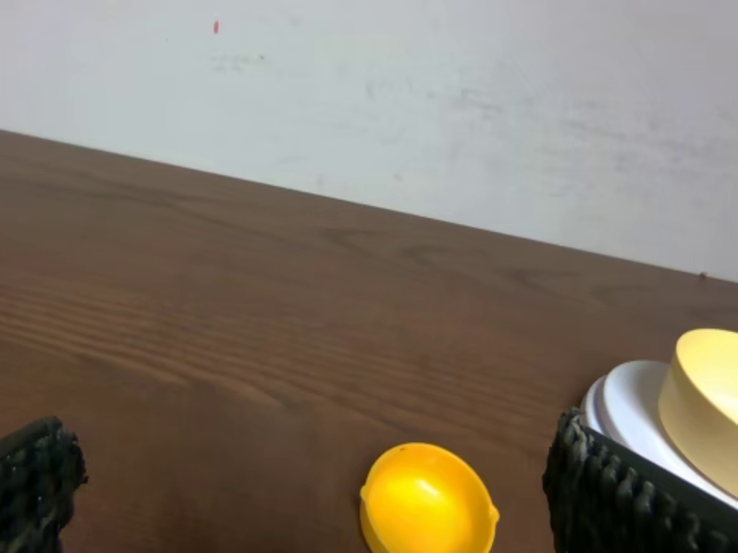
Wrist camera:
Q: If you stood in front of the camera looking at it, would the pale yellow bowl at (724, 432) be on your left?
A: Yes
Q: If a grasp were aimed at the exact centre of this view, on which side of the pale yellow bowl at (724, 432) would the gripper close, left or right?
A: Left
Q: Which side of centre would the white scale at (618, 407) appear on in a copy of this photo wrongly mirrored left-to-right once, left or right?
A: Left
